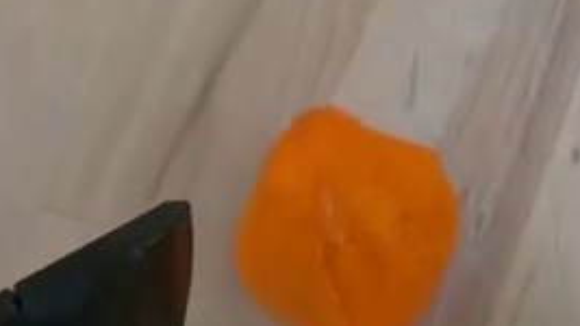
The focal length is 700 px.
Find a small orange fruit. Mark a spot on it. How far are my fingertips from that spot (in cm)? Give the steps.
Where the fingertips would meet: at (397, 228), depth ~ 10.9 cm
Small orange fruit: at (344, 229), depth ~ 11.4 cm
Ahead = object depth - fingertip depth = 11.4 - 10.9 = 0.5 cm
Right of the fingertips ~ -0.8 cm
Down from the fingertips ~ 0.1 cm
Straight-line distance = sqrt(ahead**2 + right**2 + down**2) = sqrt(0.5**2 + (-0.8)**2 + 0.1**2) = 0.9 cm
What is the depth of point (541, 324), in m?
0.134
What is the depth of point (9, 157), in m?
0.151
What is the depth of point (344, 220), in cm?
11.4
